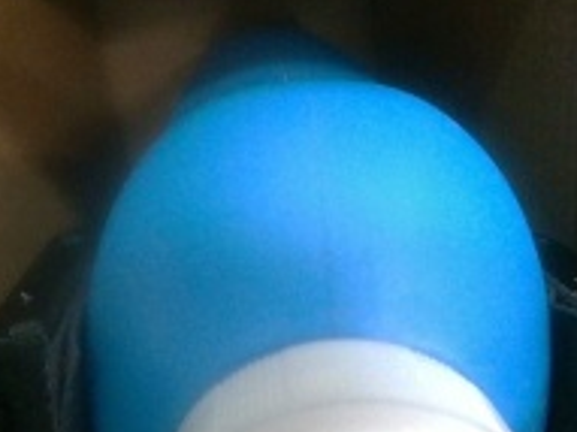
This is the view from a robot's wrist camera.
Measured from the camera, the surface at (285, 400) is six centimetres away.
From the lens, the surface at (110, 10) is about twenty-one centimetres away.
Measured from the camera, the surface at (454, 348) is seven centimetres away.
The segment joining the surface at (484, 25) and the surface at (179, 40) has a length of eleven centimetres.
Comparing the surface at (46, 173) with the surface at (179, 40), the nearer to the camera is the surface at (46, 173).
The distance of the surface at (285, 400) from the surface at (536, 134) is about eight centimetres.
